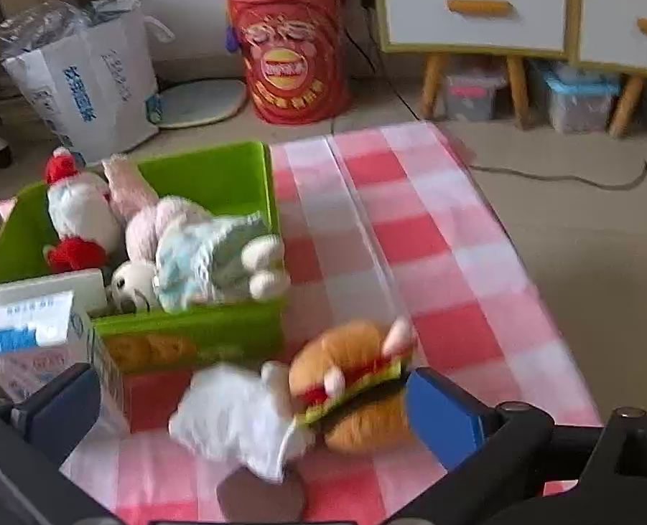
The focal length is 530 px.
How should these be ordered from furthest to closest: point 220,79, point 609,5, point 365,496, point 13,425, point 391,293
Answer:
1. point 220,79
2. point 609,5
3. point 391,293
4. point 365,496
5. point 13,425

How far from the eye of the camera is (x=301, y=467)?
311mm

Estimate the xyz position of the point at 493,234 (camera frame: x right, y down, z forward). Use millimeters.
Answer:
(147, -24, 447)

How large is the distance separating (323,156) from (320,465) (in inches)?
13.44

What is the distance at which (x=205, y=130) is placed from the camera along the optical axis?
125.1 centimetres

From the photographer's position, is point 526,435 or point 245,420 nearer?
point 526,435

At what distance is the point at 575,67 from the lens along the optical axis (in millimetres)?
952

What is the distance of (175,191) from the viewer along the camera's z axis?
1.600 feet

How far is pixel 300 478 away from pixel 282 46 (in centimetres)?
97.6

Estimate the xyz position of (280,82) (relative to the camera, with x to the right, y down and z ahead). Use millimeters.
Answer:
(-89, -397, 1140)

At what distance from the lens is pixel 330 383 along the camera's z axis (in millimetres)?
270

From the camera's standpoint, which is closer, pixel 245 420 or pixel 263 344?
pixel 245 420

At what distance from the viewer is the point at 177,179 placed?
0.481 metres

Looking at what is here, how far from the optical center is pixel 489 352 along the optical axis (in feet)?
1.180

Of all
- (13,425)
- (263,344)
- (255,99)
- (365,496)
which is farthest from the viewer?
(255,99)

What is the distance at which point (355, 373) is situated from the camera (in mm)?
278

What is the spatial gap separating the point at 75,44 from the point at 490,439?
121.9cm

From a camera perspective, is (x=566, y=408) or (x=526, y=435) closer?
(x=526, y=435)

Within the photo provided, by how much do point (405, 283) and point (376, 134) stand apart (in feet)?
0.755

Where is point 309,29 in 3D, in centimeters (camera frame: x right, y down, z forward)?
(-1.9, -49.4, 106.4)

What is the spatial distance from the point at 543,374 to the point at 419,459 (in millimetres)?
106

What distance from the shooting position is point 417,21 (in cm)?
95.8

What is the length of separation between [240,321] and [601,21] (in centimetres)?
94.3
